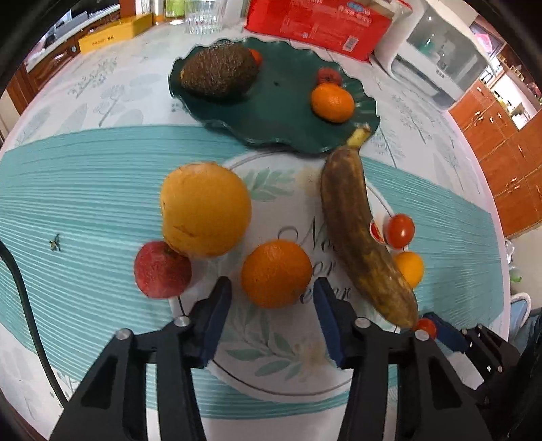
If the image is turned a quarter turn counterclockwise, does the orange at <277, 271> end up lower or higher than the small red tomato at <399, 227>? Lower.
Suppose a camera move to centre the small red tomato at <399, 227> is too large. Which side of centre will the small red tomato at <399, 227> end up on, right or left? Left.
